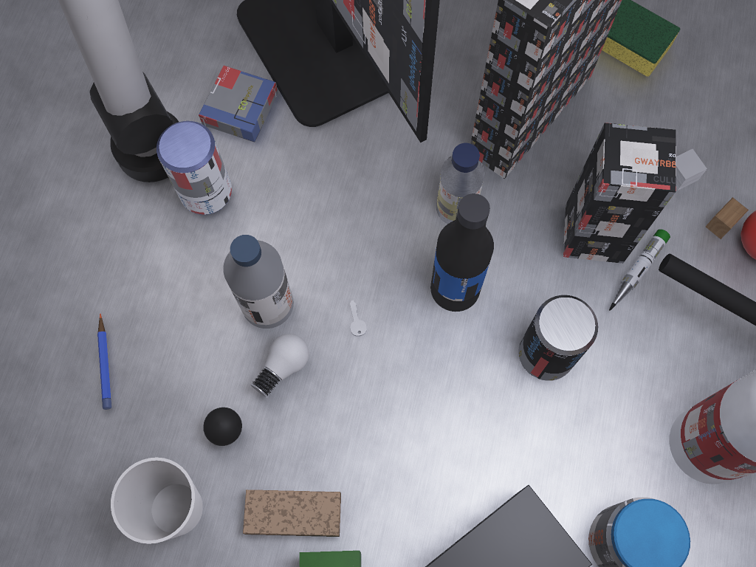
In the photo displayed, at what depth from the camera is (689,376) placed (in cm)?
99.1

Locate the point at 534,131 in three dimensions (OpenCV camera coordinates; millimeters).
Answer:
(191, -185, 1042)

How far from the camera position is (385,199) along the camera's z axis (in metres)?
1.070

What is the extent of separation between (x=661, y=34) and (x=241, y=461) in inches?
29.66

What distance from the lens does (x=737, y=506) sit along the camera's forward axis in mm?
942

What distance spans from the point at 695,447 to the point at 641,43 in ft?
1.725

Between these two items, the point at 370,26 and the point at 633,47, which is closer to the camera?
the point at 370,26

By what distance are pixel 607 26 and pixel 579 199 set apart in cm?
21.5

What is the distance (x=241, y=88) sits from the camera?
3.594 feet

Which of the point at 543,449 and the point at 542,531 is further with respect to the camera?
the point at 543,449

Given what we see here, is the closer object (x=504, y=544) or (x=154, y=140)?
(x=504, y=544)

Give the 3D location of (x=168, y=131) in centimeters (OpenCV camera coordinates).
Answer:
(-23.7, -17.3, 96.6)

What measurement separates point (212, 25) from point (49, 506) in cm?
65.0

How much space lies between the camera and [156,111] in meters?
0.972

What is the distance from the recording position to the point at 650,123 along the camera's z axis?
1.104 m

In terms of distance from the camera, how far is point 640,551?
0.827 metres

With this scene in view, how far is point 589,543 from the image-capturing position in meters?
0.921
